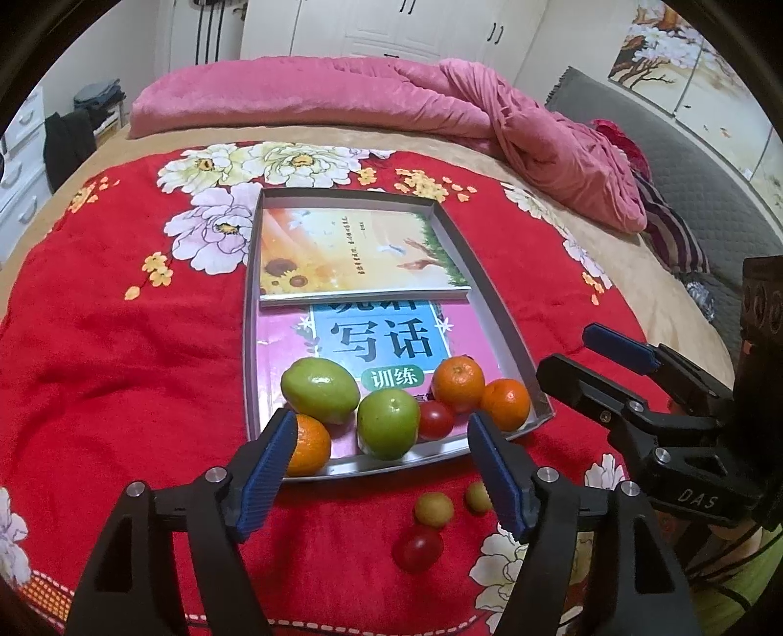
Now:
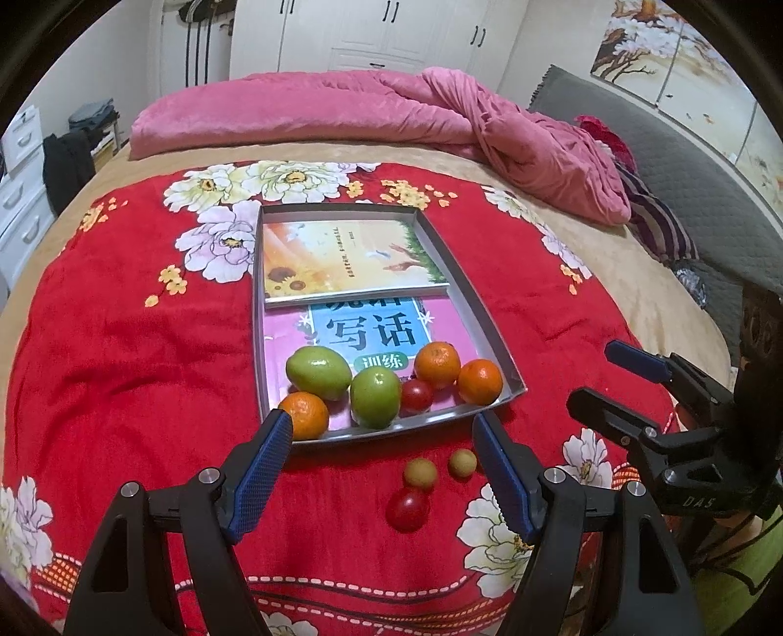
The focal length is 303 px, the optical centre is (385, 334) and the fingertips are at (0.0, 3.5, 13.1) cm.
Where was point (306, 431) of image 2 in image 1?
[303, 465]
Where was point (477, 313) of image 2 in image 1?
[500, 323]
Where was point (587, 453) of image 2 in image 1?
[607, 480]
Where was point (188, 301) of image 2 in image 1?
[172, 294]
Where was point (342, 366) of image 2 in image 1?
[349, 384]
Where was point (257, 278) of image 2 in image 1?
[252, 270]
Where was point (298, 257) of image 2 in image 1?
[300, 247]
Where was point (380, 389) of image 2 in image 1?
[396, 418]
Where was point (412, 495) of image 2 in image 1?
[424, 534]
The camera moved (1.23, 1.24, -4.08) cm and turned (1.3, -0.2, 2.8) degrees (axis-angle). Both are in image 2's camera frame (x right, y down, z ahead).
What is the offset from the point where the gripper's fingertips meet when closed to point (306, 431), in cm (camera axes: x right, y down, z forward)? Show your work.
Same point in image 1: (303, 465)
Lens distortion: too large to triangulate
Estimated depth ≈ 19.2 cm
Right of the camera ≈ -5.4 cm
Down from the camera ≈ 6.5 cm
Offset = (right, down, depth) - fingertips = (-5.4, 6.5, 19.2) - (0.0, 3.5, 13.1) = (-5.4, 3.0, 6.1) cm
Is that point where the fingertips would close? no
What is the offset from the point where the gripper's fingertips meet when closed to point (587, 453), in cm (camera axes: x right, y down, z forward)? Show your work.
Same point in image 1: (607, 480)
Lens distortion: too large to triangulate
Estimated depth ≈ 24.6 cm
Right of the camera ≈ 21.1 cm
Down from the camera ≈ 12.3 cm
Offset = (right, down, depth) - fingertips = (21.1, 12.3, 24.6) - (0.0, 3.5, 13.1) = (21.1, 8.8, 11.5) cm
Is that point where the fingertips would close? no
